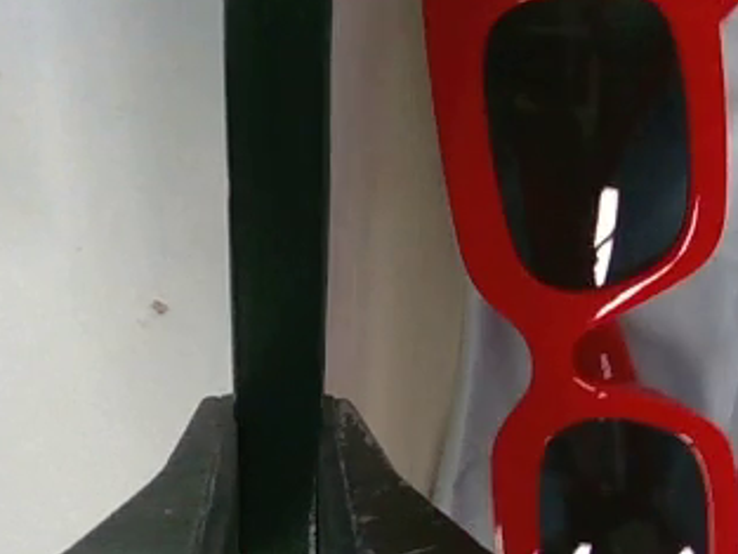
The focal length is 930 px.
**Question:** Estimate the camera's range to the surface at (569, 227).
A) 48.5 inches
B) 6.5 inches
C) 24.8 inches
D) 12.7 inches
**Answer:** B) 6.5 inches

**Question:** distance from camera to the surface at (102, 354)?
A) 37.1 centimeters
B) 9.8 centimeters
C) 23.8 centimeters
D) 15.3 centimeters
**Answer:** C) 23.8 centimeters

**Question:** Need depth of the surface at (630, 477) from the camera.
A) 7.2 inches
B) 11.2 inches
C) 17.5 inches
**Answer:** A) 7.2 inches

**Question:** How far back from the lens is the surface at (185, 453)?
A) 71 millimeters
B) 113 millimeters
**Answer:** B) 113 millimeters

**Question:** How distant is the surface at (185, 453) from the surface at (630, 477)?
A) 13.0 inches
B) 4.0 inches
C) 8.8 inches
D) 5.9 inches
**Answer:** B) 4.0 inches

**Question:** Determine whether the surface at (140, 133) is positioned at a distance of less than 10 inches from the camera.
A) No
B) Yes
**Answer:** B) Yes

